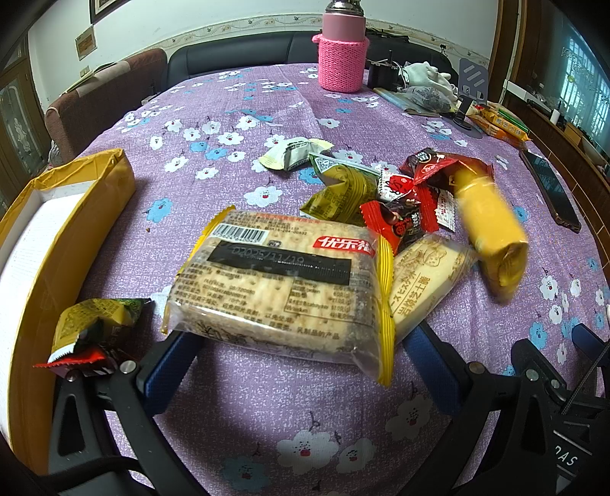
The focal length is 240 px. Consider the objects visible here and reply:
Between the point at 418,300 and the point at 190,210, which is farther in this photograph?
the point at 190,210

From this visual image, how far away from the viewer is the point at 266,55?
0.940 metres

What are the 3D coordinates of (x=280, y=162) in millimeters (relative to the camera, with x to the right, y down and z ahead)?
(-17, -68, 169)

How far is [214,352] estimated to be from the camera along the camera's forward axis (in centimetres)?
10.1

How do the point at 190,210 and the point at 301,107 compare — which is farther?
the point at 301,107

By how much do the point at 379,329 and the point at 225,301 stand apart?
2.26 inches

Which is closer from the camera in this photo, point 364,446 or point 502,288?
point 364,446

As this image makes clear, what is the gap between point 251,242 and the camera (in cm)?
10.2

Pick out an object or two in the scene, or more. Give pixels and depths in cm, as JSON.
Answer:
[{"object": "cracker packet", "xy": [282, 282], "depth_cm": 8.7}]

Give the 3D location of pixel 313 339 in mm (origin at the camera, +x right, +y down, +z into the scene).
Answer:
(4, 29, 74)

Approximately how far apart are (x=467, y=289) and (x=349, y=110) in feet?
0.844

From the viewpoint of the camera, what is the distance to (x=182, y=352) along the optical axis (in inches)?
3.29

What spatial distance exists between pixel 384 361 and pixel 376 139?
8.32 inches

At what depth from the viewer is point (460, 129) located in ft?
0.877

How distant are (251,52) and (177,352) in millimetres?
1437

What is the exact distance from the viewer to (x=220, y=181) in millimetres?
175

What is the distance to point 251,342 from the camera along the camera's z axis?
78 mm

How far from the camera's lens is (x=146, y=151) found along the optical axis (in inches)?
7.99
